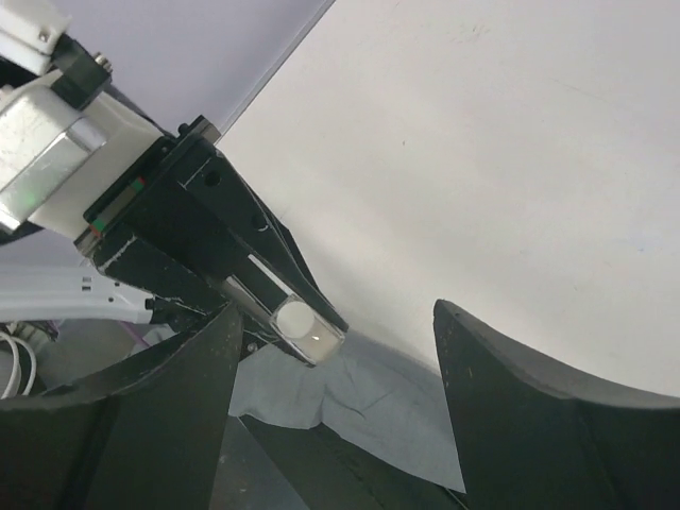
- depth reading for the point at column 520, row 375 (centimeters): 8.0
- direct distance the point at column 589, row 62–the point at column 159, row 153 (centimeters): 56.8
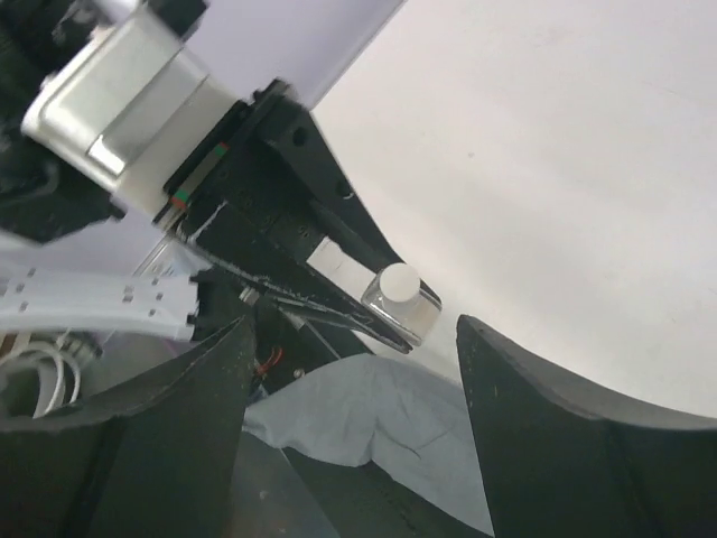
- depth reading for the point at column 220, row 233 (centimeters): 16.7
- direct distance the point at column 399, row 144–the point at column 220, row 233 (centimeters): 49.7
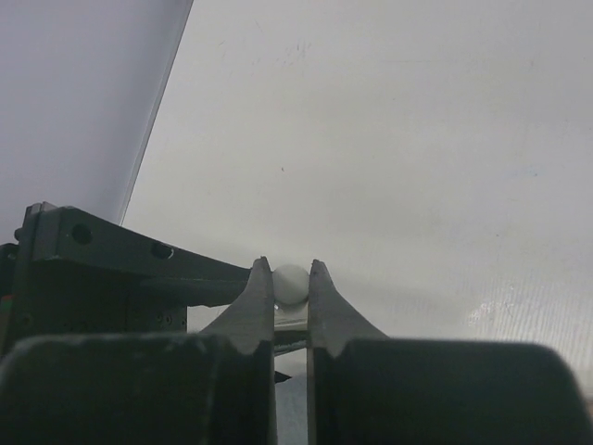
- depth reading for the point at column 74, row 177 (centimeters): 62.5
- direct distance the point at column 535, row 135–the point at column 126, row 223 (centimeters): 63.1
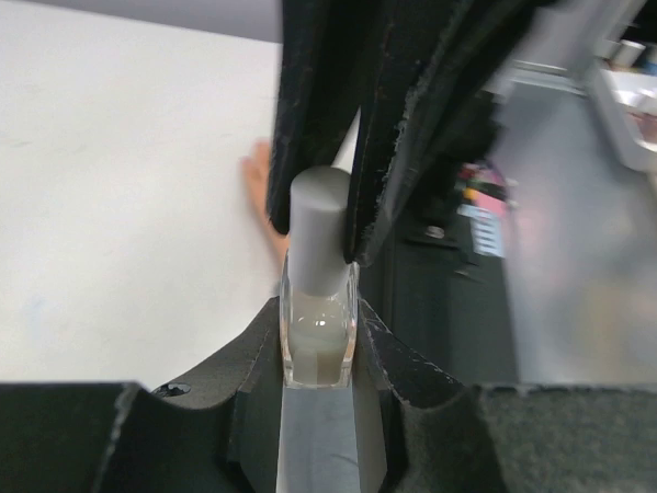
- depth reading for the point at column 146, row 50 (centimeters): 63.3
- direct distance the point at column 114, row 260–the point at column 133, row 187 (centimeters): 9.7
